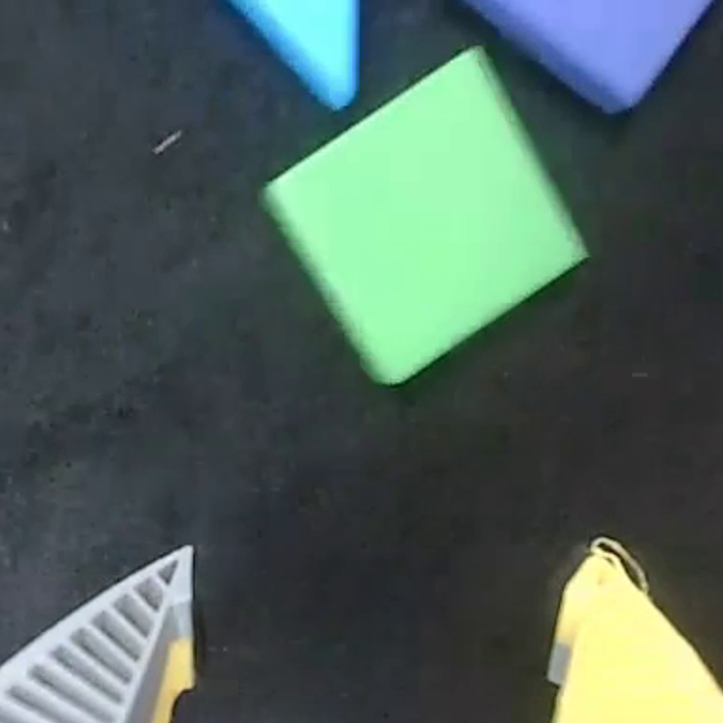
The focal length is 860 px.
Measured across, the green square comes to 3.6 cm.
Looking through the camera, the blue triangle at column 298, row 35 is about 11.9 cm away.
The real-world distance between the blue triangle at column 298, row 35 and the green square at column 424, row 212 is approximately 3.0 cm.
